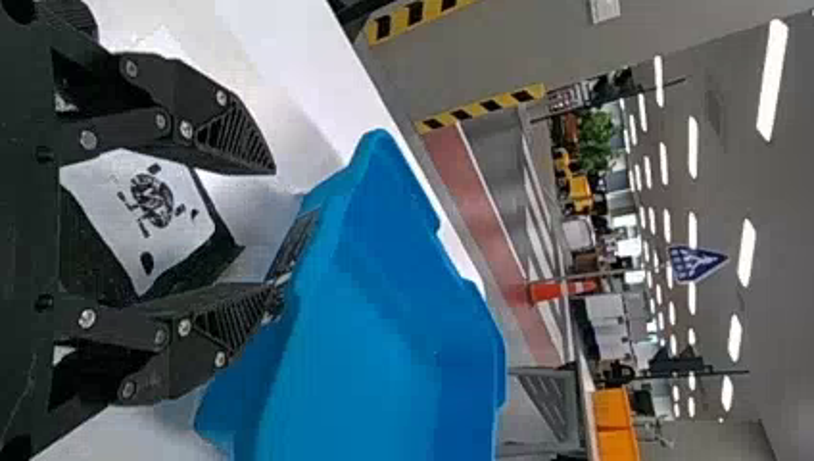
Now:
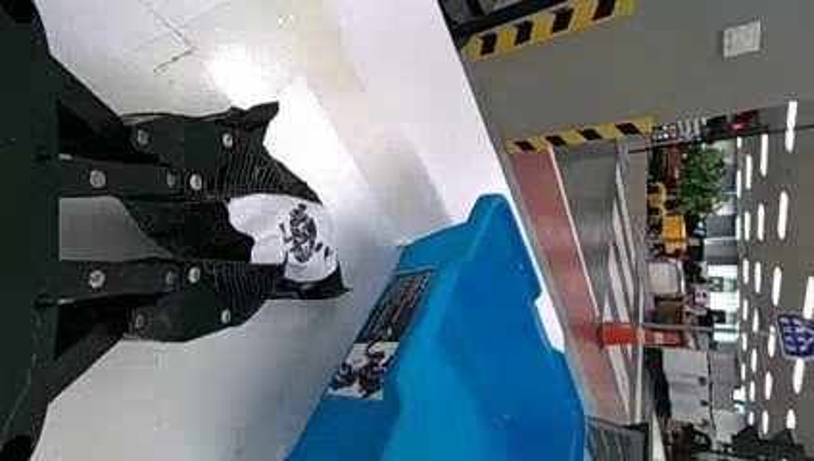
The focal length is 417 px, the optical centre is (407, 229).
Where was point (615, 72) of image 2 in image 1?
[504, 44]
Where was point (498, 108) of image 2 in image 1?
[402, 90]
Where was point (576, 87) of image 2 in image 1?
[472, 62]
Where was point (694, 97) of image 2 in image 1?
[575, 62]
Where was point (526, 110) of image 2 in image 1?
[430, 89]
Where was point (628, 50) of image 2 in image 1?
[513, 23]
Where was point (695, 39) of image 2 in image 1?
[569, 8]
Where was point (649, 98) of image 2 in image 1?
[538, 67]
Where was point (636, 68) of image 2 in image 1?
[522, 39]
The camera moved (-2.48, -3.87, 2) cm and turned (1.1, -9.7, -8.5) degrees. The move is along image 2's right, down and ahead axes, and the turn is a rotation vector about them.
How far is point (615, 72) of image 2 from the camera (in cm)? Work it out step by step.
In image 1: (504, 44)
Lens distortion: small
Without the rotation = (504, 44) rotated by (-1.1, 9.7, 8.5) degrees = (609, 65)
Disparity in y = 65 − 72 = -7 px, too small to triangulate
Estimated depth ≈ 204.5 cm
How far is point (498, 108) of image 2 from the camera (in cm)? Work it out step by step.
In image 1: (402, 90)
Lens distortion: small
Without the rotation = (402, 90) rotated by (-1.1, 9.7, 8.5) degrees = (493, 103)
Disparity in x = 493 − 498 = -5 px, too small to triangulate
Estimated depth ≈ 242.2 cm
